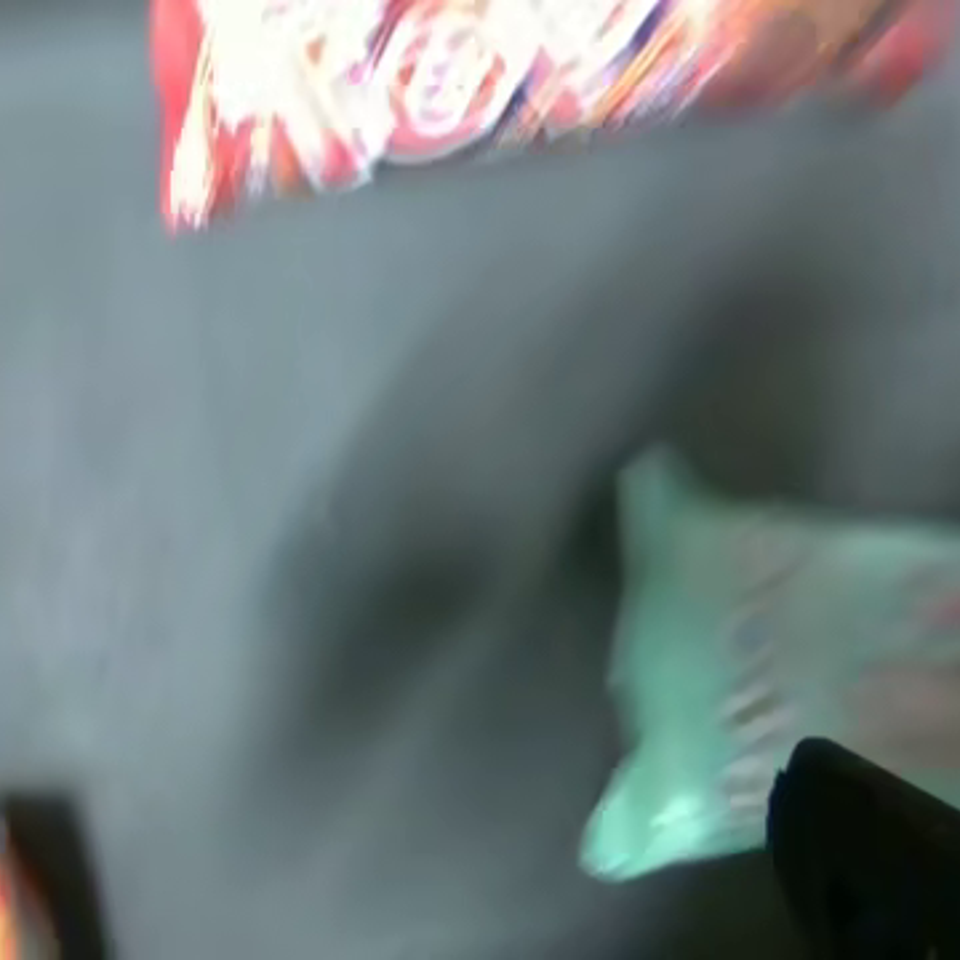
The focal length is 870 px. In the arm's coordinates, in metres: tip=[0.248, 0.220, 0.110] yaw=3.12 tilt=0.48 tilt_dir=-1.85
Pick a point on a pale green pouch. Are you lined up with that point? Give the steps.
Pale green pouch: at (881, 665)
Where the gripper would land: (291, 641)
Offset right in the picture ~ 0.116 m
Offset up in the picture ~ 0.000 m
Picture right, in the arm's axes = (cos(yaw), sin(yaw)) = (cos(3.12), sin(3.12)) = (-1.000, 0.022)
Picture up, in the arm's axes = (-sin(yaw), cos(yaw)) = (-0.022, -1.000)
Move = offset right * picture right + offset up * picture up = 0.116 * (-1.000, 0.022) + 0.000 * (-0.022, -1.000) = (-0.116, 0.003) m
Goal = tip + move = (0.248, 0.220) + (-0.116, 0.003) = (0.132, 0.223) m
Length of the move = sqrt((-0.116)**2 + 0.003**2) = 0.116 m
Lined up (within 0.02 m)? 0.116 >= 0.02, so no
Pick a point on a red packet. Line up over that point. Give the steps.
Red packet: at (532, 78)
Where the gripper would land: (291, 641)
Offset right in the picture ~ 0.046 m
Offset up in the picture ~ 0.118 m
Picture right, in the arm's axes = (cos(yaw), sin(yaw)) = (cos(3.12), sin(3.12)) = (-1.000, 0.022)
Picture up, in the arm's axes = (-sin(yaw), cos(yaw)) = (-0.022, -1.000)
Move = offset right * picture right + offset up * picture up = 0.046 * (-1.000, 0.022) + 0.118 * (-0.022, -1.000) = (-0.049, -0.117) m
Goal = tip + move = (0.248, 0.220) + (-0.049, -0.117) = (0.199, 0.103) m
Length of the move = sqrt((-0.049)**2 + (-0.117)**2) = 0.127 m
Already lined up (within 0.02 m)? 0.127 >= 0.02, so no
